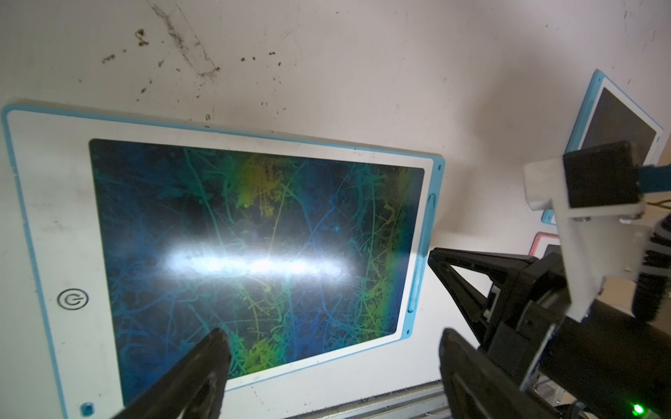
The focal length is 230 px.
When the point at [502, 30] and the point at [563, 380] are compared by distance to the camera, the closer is the point at [563, 380].
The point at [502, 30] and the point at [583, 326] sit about 9.3 in from each other.
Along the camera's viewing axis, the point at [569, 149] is 12.0 in out.
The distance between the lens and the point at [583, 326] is 5.8 in.
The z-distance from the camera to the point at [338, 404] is 9.9 in.
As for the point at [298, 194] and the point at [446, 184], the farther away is the point at [446, 184].
